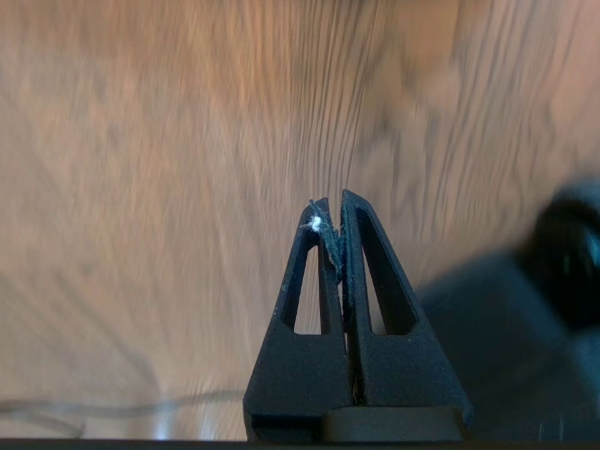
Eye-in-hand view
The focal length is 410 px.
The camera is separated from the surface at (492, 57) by 317mm.
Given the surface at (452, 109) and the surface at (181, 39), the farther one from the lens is the surface at (452, 109).
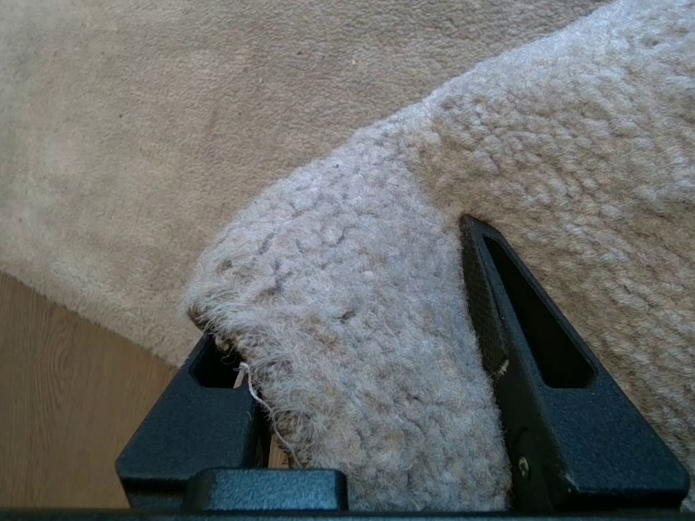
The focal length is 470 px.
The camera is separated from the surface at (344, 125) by 335mm.
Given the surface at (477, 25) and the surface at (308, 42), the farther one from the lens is the surface at (308, 42).
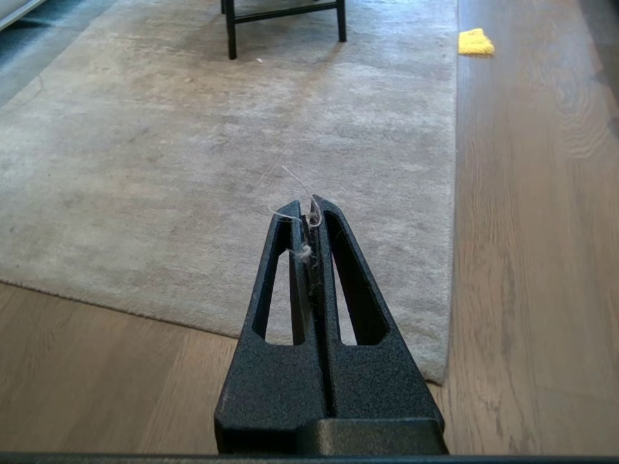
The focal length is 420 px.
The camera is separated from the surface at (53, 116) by 1260mm.
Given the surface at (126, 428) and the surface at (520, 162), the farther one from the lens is the surface at (520, 162).
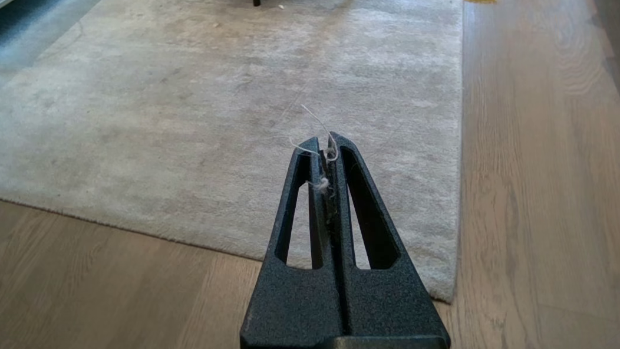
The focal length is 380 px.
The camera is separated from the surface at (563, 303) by 726mm.
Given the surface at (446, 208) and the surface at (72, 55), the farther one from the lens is the surface at (72, 55).
